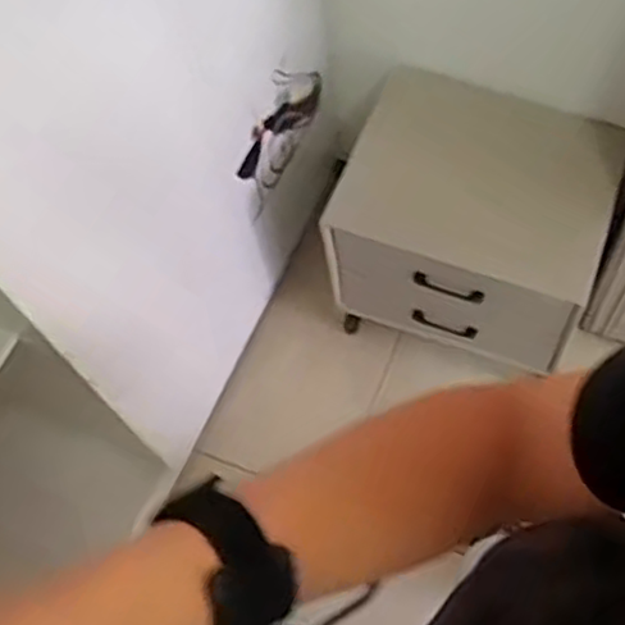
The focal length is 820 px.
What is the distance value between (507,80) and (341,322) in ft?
2.095

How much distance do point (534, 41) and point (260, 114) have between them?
0.635 m

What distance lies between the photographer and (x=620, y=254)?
4.459 ft

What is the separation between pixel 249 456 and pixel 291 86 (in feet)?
2.263

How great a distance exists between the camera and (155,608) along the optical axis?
0.960ft

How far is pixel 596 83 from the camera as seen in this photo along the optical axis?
5.473 feet

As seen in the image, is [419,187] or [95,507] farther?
[95,507]

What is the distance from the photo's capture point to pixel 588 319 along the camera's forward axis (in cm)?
154.7

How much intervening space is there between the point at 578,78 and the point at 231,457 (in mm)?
1047

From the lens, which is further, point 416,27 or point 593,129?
point 416,27

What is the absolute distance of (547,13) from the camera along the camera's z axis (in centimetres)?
150.9

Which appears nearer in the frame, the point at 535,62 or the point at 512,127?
the point at 512,127

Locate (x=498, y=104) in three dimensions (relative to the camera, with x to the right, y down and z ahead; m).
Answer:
(0.330, -0.369, 1.418)

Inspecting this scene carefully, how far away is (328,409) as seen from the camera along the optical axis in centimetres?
163.1

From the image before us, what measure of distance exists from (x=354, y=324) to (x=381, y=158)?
1.426 feet

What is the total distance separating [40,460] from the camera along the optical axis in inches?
60.32

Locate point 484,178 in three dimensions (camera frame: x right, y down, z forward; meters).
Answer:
(0.315, -0.245, 1.469)

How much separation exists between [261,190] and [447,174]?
330mm

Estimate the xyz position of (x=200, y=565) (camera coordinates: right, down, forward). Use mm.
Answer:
(-39, 90, 304)

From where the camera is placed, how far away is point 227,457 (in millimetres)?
1596

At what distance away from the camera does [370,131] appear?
1.387 metres
